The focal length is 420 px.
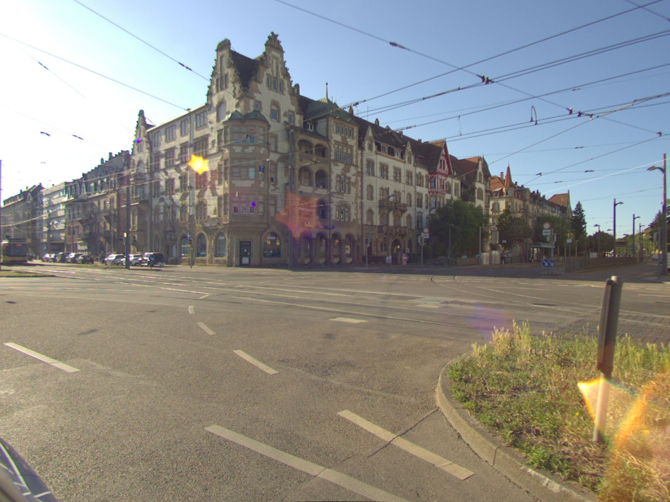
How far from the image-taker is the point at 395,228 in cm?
6479

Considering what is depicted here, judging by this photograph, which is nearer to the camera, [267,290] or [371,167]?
[267,290]

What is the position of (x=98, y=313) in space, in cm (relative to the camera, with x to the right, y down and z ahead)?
(-621, 158, 1104)

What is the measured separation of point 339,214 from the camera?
52.0 metres

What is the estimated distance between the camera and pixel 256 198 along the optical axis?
43843 mm

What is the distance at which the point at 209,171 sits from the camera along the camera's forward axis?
48.3 m

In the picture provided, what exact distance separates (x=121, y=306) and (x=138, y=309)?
123 centimetres

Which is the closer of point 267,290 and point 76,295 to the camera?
point 76,295

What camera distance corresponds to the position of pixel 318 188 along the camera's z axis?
4943 centimetres

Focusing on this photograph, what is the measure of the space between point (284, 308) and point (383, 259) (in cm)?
4428

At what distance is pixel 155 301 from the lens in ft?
44.9

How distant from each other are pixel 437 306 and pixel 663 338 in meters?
5.76

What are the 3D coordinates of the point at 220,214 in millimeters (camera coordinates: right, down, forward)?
(-12889, -3985, 47148)

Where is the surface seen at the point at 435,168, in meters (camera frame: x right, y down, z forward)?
(17.24, -13.72, 71.06)

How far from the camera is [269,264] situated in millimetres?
46253

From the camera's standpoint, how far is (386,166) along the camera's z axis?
62869 millimetres

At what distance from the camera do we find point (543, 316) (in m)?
10.2

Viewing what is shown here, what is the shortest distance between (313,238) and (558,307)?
3765 centimetres

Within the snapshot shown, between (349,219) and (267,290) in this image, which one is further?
(349,219)

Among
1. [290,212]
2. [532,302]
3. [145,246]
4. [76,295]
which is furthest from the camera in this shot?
[145,246]

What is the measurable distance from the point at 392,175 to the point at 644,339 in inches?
2290

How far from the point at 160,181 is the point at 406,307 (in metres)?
53.1

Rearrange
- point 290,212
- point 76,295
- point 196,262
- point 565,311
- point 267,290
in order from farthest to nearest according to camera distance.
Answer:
point 196,262 → point 290,212 → point 267,290 → point 76,295 → point 565,311
